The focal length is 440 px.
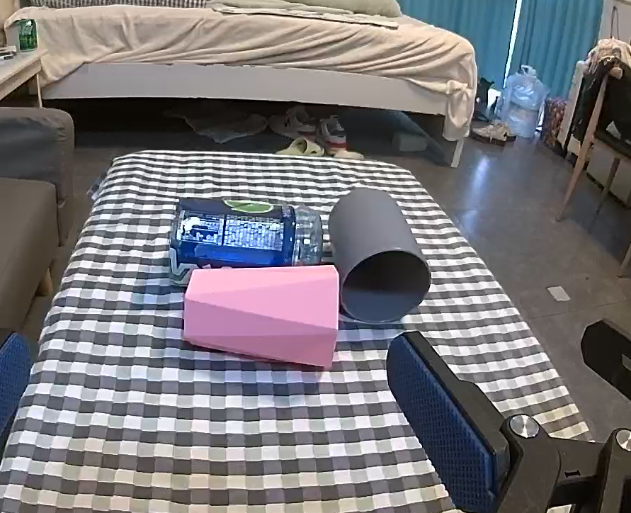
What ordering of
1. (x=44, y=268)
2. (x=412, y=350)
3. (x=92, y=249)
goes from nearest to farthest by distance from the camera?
(x=412, y=350)
(x=92, y=249)
(x=44, y=268)

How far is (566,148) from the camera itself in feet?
8.30

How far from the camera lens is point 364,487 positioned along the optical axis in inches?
8.92

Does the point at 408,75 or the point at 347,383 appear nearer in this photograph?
the point at 347,383

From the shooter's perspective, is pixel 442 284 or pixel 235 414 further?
pixel 442 284

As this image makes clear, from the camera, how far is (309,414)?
0.860 feet

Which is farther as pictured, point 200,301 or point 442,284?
point 442,284

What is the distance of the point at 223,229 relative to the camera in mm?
300

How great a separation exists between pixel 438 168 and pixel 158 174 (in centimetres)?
169.8

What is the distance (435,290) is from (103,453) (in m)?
0.30

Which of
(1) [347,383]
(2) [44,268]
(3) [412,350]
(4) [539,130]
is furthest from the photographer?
(4) [539,130]

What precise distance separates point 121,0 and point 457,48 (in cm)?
141.5

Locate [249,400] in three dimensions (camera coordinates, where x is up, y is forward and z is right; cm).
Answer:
(-9.1, 26.2, -3.8)

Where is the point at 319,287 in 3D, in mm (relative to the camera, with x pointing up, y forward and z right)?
(-19, 265, 2)

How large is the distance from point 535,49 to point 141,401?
4003mm

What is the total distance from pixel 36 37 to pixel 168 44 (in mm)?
498

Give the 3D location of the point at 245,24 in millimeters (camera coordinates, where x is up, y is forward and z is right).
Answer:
(856, 1439, -227)

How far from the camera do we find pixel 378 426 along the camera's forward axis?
264 millimetres

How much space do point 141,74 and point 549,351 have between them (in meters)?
1.64

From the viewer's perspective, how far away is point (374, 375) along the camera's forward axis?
0.978 ft

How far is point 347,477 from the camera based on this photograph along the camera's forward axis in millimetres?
231

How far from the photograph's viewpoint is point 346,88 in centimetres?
164.3

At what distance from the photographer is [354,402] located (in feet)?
0.91
